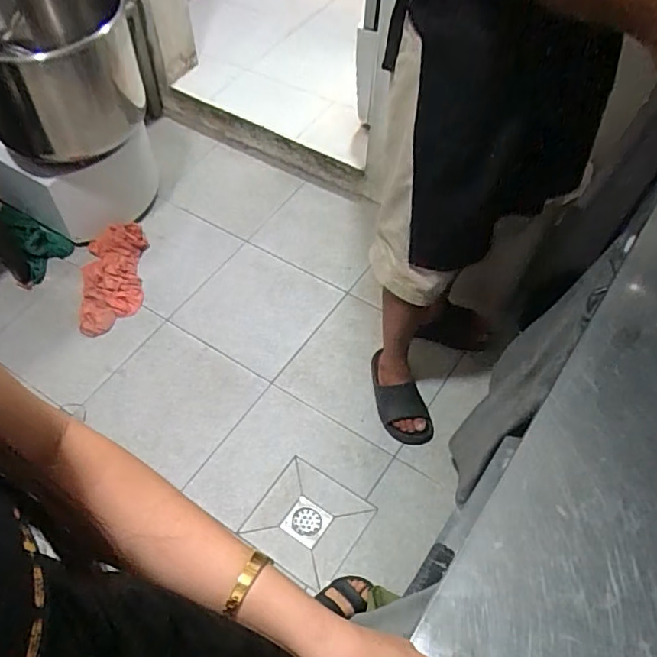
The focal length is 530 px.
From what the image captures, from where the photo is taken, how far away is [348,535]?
125.9cm

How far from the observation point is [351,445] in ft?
4.543

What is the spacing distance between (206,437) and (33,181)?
95.8 centimetres

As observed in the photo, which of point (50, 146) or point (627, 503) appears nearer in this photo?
point (627, 503)

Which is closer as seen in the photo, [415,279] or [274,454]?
[415,279]

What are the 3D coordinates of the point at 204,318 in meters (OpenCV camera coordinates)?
(-0.394, -0.025, 1.677)

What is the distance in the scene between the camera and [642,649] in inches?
15.61

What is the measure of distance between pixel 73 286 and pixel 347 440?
98.8 centimetres

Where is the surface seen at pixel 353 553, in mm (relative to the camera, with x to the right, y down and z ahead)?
(59, 550, 1239)

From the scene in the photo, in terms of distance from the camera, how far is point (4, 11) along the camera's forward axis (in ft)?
5.047

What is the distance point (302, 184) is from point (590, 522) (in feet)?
5.539

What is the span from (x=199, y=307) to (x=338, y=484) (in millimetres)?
738

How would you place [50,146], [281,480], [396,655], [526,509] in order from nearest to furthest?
[396,655], [526,509], [281,480], [50,146]

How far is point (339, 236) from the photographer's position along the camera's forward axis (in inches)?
71.89

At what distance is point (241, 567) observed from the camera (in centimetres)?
32.3

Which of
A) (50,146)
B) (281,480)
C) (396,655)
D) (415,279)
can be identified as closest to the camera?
(396,655)

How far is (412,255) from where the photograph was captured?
1140 mm

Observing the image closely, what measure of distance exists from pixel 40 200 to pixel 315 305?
922 mm

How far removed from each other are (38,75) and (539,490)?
160.9cm

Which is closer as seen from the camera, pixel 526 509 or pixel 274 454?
pixel 526 509

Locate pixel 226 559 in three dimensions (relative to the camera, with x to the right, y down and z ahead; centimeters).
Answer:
(-6.6, 14.9, 32.2)

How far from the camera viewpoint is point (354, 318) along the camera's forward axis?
5.319ft

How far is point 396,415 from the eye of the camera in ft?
4.604
